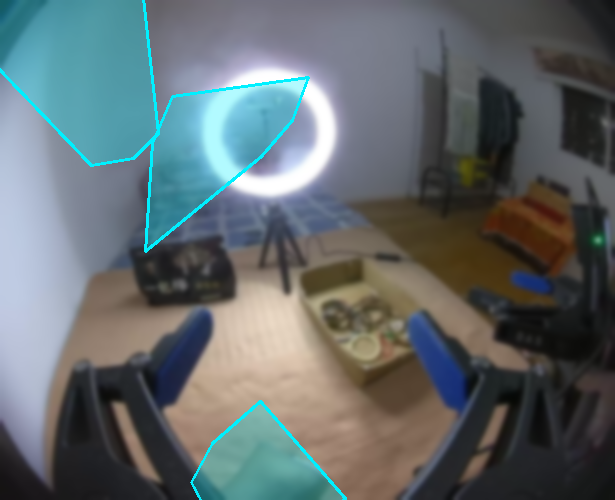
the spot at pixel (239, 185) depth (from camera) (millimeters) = 463
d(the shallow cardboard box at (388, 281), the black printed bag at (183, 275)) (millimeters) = 446
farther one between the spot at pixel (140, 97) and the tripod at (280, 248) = spot at pixel (140, 97)
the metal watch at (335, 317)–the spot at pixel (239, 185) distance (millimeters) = 322
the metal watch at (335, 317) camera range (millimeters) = 424
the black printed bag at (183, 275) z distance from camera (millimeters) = 472
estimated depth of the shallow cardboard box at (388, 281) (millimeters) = 472
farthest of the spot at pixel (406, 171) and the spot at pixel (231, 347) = spot at pixel (406, 171)
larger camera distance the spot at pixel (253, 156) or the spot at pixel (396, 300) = spot at pixel (253, 156)
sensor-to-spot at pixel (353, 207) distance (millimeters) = 1969
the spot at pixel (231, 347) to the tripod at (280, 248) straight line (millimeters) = 242
